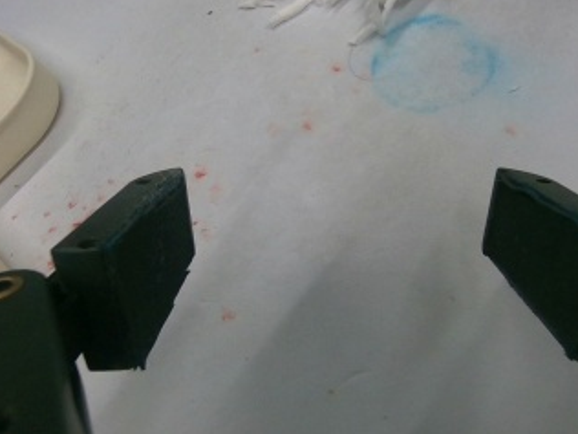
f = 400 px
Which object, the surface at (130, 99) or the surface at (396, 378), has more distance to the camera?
Out of the surface at (130, 99) and the surface at (396, 378), the one further from the camera is the surface at (130, 99).
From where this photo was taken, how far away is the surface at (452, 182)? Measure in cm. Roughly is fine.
The surface at (452, 182) lies at roughly 12 cm from the camera.
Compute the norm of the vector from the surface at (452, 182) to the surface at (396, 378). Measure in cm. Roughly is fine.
The surface at (452, 182) and the surface at (396, 378) sit about 6 cm from each other.
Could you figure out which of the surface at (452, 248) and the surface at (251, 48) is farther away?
Of the two, the surface at (452, 248) and the surface at (251, 48), the farther is the surface at (251, 48).
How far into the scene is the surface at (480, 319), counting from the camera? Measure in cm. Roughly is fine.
The distance between the lens and the surface at (480, 319) is 10 cm.
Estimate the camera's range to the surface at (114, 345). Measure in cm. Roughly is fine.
In this image, the depth of the surface at (114, 345) is roughly 8 cm.
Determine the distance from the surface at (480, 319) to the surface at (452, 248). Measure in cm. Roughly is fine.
The 3D distance between the surface at (480, 319) and the surface at (452, 248) comes to 2 cm.
